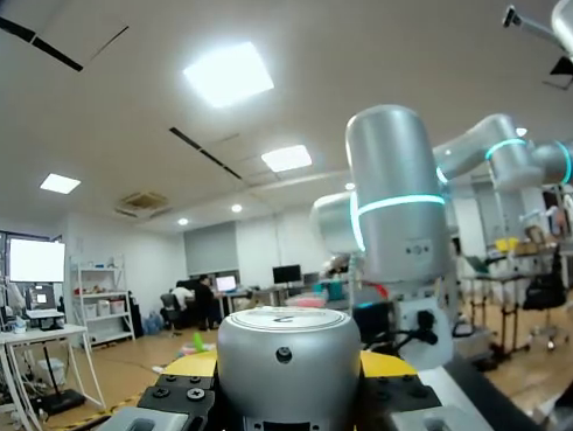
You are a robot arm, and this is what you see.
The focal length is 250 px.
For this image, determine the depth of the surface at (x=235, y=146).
3.01 m
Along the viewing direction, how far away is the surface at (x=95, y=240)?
3.81 m
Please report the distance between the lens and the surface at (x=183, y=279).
5.52 m
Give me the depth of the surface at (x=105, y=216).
4.16 m
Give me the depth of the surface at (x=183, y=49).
1.47 m
